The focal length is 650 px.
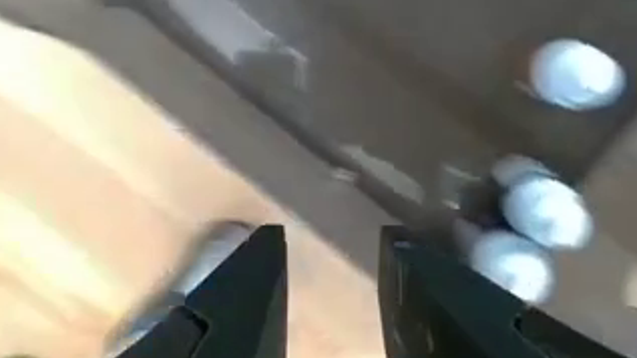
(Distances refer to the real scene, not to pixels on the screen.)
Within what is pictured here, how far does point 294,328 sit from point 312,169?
5.8 centimetres

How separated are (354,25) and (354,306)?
0.097 metres

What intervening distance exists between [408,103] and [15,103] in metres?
0.139

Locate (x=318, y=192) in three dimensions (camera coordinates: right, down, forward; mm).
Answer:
(0, 4, 225)

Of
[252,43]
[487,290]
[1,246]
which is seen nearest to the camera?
[487,290]

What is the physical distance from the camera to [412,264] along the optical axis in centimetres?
8.9

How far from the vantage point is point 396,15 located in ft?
0.693

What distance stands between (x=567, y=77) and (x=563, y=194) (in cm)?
3.5

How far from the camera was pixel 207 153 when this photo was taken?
224 mm

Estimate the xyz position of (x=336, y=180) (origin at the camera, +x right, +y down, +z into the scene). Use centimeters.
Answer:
(0.6, 0.0, 22.4)

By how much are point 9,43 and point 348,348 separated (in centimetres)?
16.2

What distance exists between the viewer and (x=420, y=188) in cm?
22.3

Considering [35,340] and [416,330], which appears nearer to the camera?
[416,330]

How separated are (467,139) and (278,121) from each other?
0.063 meters

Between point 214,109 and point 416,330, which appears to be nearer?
point 416,330

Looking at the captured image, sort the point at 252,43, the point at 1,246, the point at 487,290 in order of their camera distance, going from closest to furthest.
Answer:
the point at 487,290, the point at 252,43, the point at 1,246

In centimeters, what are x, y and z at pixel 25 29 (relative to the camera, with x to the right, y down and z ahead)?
(-10.3, -5.3, 21.9)

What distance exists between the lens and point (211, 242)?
22.9 centimetres

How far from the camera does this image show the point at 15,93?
224 millimetres

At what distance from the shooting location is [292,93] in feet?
0.717

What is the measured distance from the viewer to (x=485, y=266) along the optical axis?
200 mm

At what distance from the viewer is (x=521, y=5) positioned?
0.208 metres

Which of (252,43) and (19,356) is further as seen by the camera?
(19,356)
